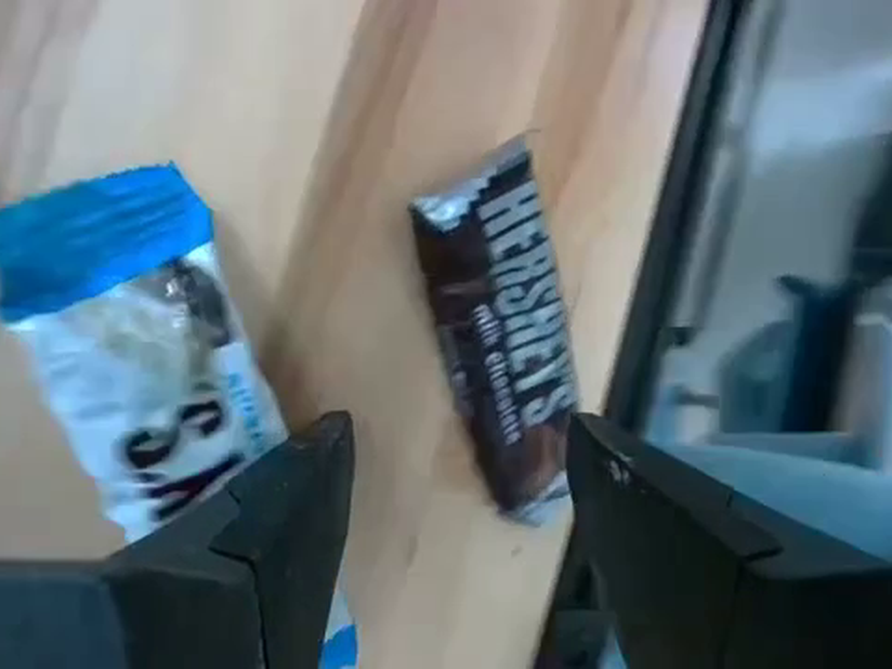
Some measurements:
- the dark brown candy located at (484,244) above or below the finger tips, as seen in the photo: above
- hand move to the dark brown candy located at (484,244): right 0.4cm; up 3.3cm; forward 1.9cm
